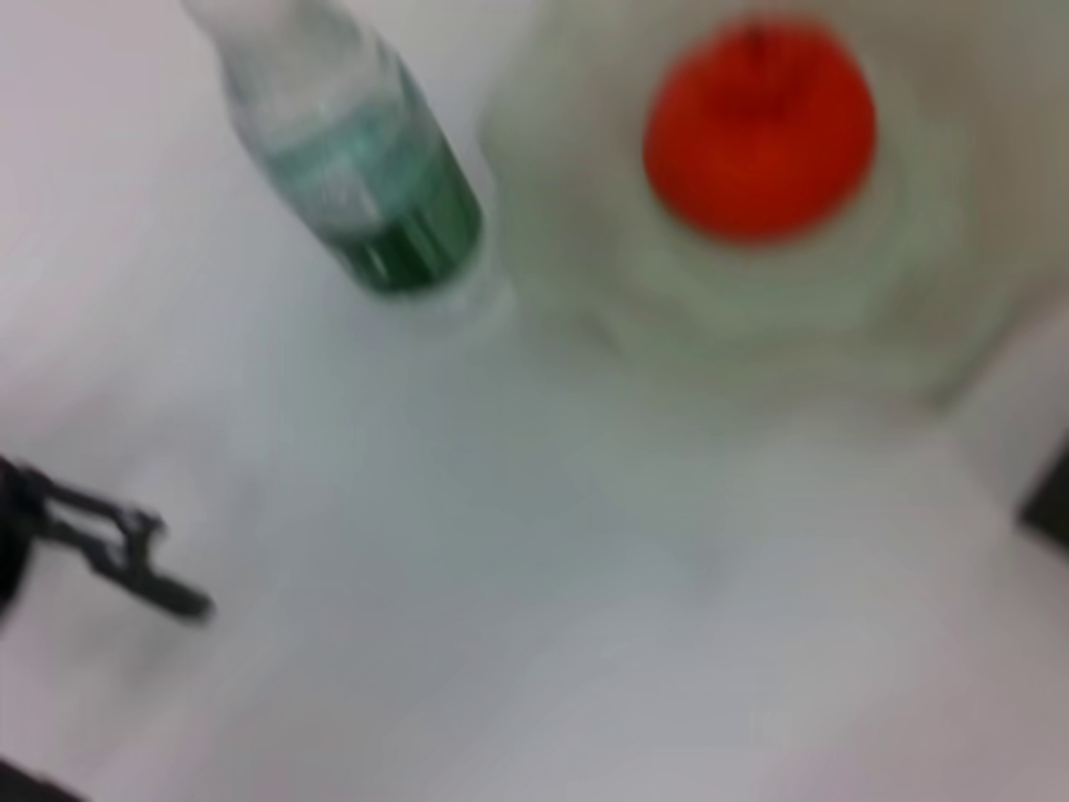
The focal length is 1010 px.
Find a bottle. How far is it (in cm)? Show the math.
Pixel: (331, 116)
Opposite edges: (264, 173), (412, 82)
Apparent span = sqrt((412 - 264)^2 + (173 - 82)^2) = 174 px
True span ≈ 5.7 cm
Distance = focal length * true span / apparent span = 1010 * 5.7 / 174 = 33.1 cm
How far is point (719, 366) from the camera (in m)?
0.37
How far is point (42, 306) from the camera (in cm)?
46.6
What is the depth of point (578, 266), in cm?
39.6
